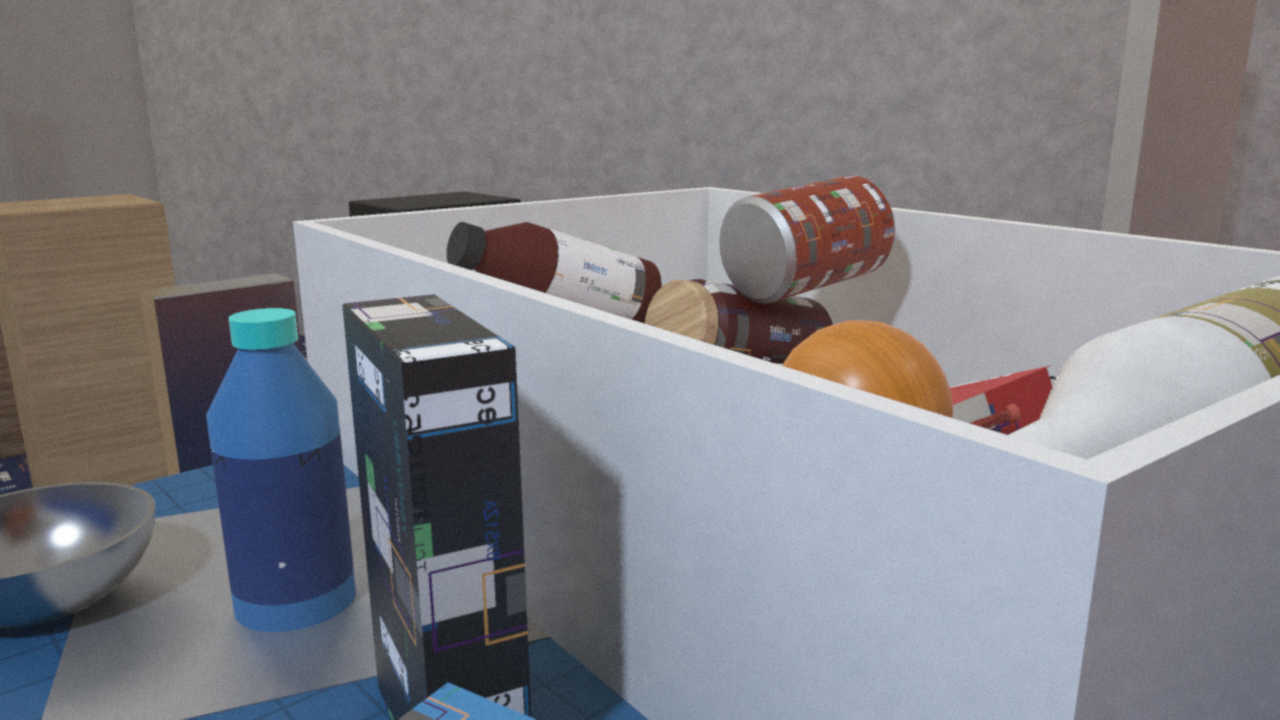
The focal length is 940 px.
<question>how far away is the bolt @ column 1000, row 417 from the camera in this shot
Give it in centimeters. Format: JSON</question>
<answer>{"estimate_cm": 48.8}</answer>
<question>which one closer to camera, the bottle @ column 280, row 480 or point column 830, row 376? Format: JSON</question>
<answer>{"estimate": "point column 830, row 376"}</answer>
<question>Could you check which is nearer to the camera, the can @ column 806, row 237 or point column 710, row 110? Format: JSON</question>
<answer>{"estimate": "can @ column 806, row 237"}</answer>
<question>Estimate, in the real 3D scene, the distance from the bottle @ column 280, row 480 to the can @ column 806, row 237. Give it in centimeters. Format: JSON</question>
<answer>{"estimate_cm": 35.7}</answer>
<question>For this image, is the camera closer to point column 498, row 549 or not, when compared with point column 1151, row 600? Format: JSON</question>
<answer>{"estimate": false}</answer>
